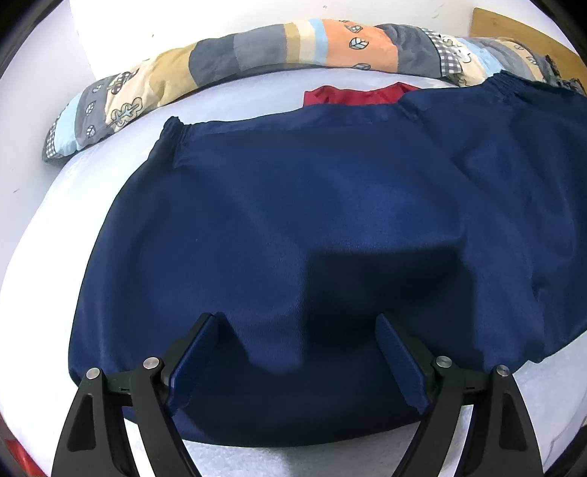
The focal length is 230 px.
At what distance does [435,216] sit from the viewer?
0.402 ft

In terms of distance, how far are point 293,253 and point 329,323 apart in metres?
0.041

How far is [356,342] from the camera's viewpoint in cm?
9.7

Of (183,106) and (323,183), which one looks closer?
(323,183)

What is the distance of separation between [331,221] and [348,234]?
13mm

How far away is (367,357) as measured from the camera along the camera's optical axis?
0.093m

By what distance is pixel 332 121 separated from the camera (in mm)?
201

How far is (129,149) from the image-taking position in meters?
0.329

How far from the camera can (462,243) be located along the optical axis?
0.370 ft

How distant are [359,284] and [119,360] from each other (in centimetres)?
14.1

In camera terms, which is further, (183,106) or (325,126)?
(183,106)

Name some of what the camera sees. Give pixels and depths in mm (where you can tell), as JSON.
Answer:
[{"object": "long patchwork bolster", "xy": [255, 52], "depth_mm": 389}, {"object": "wooden headboard", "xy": [518, 33]}, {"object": "red garment", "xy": [360, 95], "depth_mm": 267}, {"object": "large navy garment", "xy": [292, 203], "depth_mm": 143}, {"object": "pale blue bed sheet", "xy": [255, 82], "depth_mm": 412}]

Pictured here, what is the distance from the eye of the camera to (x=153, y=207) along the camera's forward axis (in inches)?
6.20

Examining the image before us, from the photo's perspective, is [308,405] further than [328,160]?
No

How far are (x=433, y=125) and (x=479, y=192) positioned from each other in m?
0.089

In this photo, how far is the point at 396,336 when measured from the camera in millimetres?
82

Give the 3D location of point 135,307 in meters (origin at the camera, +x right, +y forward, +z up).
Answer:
(-0.096, 0.113, -0.040)

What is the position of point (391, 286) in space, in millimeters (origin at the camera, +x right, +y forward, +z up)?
(49, 108, -23)
